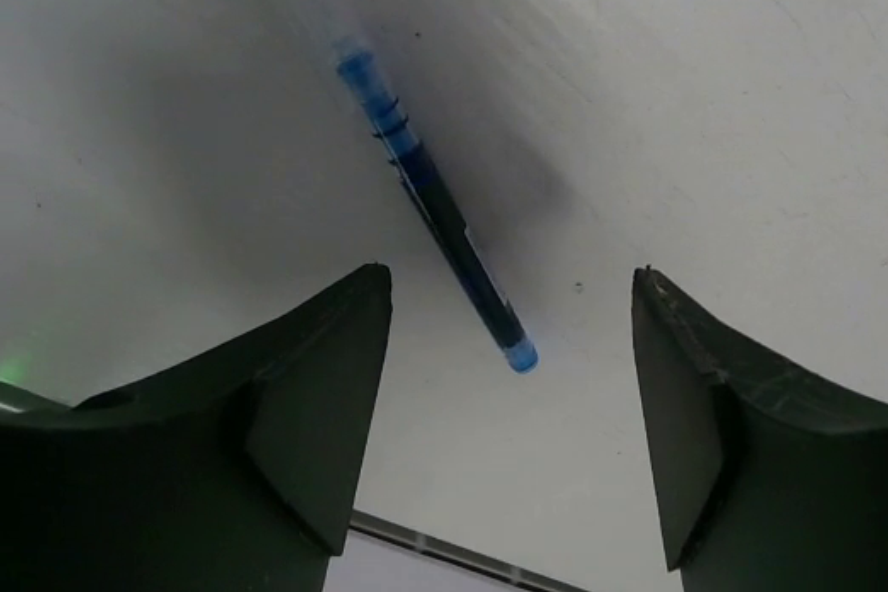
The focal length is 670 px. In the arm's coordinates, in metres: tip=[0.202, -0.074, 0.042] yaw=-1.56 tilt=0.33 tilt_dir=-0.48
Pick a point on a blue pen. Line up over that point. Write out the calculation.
Blue pen: pixel (409, 157)
Where the gripper would land: (492, 198)
Gap right in the image ≈ -0.021 m
Gap up in the image ≈ 0.015 m
Image right, in the arm's axes = (cos(yaw), sin(yaw)) = (cos(-1.56), sin(-1.56)) = (0.011, -1.000)
Image up, in the arm's axes = (-sin(yaw), cos(yaw)) = (1.000, 0.011)
Move = gap right * image right + gap up * image up = -0.021 * (0.011, -1.000) + 0.015 * (1.000, 0.011) = (0.015, 0.021) m
Goal = tip + move = (0.202, -0.074) + (0.015, 0.021) = (0.217, -0.053) m
Distance to move = sqrt(0.015^2 + 0.021^2) = 0.026 m
Already lined up (within 0.02 m)? 0.026 >= 0.02, so no
